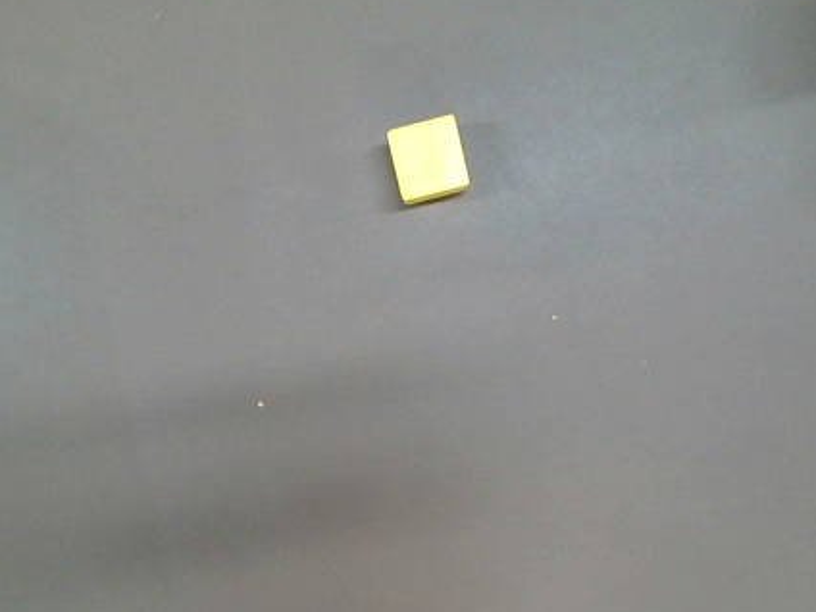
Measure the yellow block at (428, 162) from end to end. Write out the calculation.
Actual span ~ 5.4 cm
Edges: (419, 122), (438, 199)
Apparent span = sqrt((438 - 419)**2 + (199 - 122)**2) = 79 px
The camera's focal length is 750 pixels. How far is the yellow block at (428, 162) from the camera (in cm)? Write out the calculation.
Depth = focal length * actual span / apparent span = 750 * 5.4 / 79 = 51.3 cm
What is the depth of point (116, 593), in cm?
63.7
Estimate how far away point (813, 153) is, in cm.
56.2
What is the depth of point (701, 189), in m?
0.568
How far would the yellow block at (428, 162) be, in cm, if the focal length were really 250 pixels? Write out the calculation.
Depth = focal length * actual span / apparent span = 250 * 5.4 / 79 = 17.1 cm
